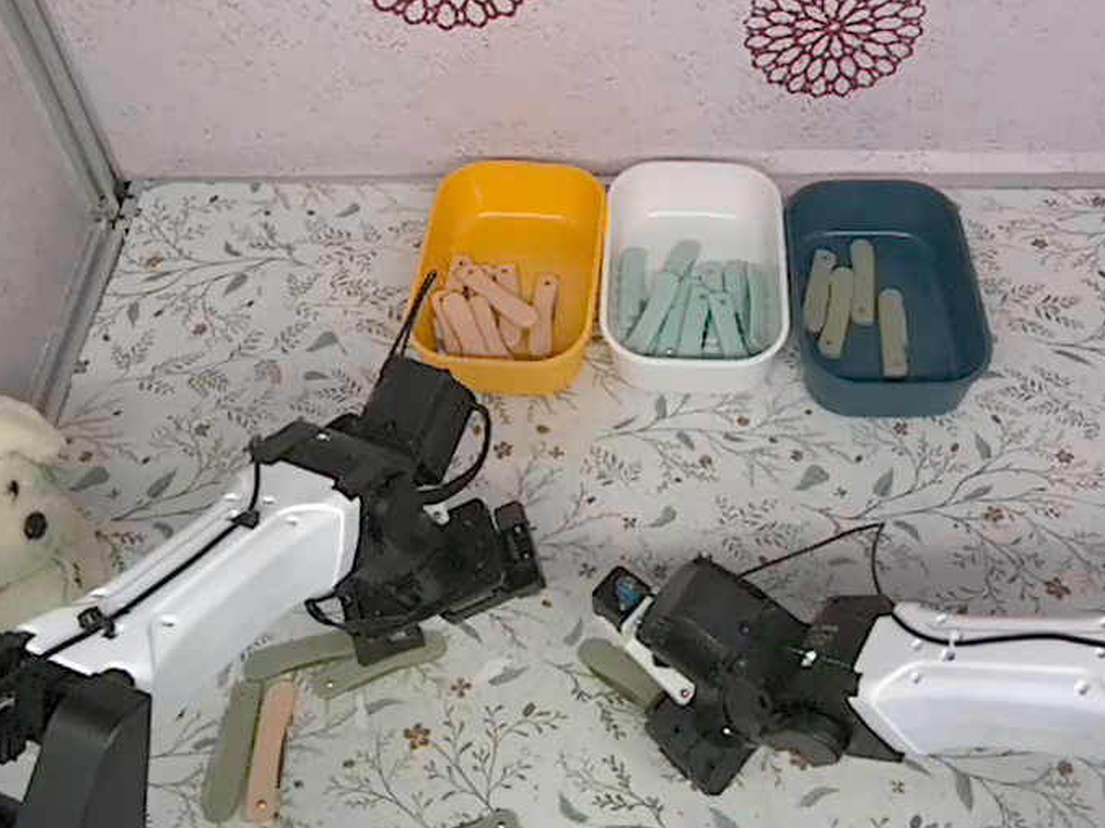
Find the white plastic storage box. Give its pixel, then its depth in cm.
(733, 212), 117.0 cm
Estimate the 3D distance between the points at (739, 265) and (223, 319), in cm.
48.7
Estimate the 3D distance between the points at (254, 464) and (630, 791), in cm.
40.1
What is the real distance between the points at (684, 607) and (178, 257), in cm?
71.9
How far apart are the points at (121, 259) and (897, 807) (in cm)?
86.1
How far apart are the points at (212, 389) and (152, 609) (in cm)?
60.2
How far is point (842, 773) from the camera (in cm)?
87.0
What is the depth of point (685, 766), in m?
0.781
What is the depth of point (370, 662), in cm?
82.1
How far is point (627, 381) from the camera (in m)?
1.074
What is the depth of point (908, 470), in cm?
102.6
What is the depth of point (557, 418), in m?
1.064
